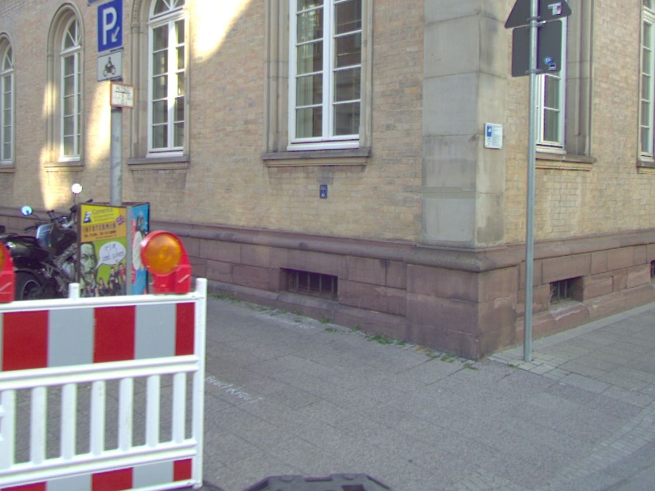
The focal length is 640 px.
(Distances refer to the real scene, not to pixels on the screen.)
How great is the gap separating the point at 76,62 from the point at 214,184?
15.6 feet

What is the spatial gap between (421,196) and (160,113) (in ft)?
16.7

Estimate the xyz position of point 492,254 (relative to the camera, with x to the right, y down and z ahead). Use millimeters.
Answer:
(1410, 60, 5934)

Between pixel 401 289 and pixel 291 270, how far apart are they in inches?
62.7

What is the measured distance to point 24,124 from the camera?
39.3 ft

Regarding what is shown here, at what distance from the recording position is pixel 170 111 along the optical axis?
909 centimetres

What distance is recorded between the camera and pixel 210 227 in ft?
27.3

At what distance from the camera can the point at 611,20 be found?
7.96 meters

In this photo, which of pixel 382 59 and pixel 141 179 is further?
pixel 141 179

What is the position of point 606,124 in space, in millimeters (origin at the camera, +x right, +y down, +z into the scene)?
(3212, -1386, 8053)

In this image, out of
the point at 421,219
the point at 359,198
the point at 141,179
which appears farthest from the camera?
the point at 141,179

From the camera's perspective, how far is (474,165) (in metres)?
5.82

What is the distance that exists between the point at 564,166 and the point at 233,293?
3945 mm

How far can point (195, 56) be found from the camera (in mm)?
8339

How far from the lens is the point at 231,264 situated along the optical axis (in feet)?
26.2

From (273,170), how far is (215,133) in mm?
1203

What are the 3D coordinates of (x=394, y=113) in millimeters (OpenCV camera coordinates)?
(640, -1252, 6393)

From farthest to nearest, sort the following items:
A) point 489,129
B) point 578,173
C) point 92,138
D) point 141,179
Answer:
point 92,138 > point 141,179 > point 578,173 > point 489,129

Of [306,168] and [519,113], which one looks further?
[306,168]

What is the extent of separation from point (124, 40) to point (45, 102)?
7.07 m

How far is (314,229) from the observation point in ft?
23.5

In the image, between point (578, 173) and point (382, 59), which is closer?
point (382, 59)

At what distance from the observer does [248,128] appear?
25.4 feet
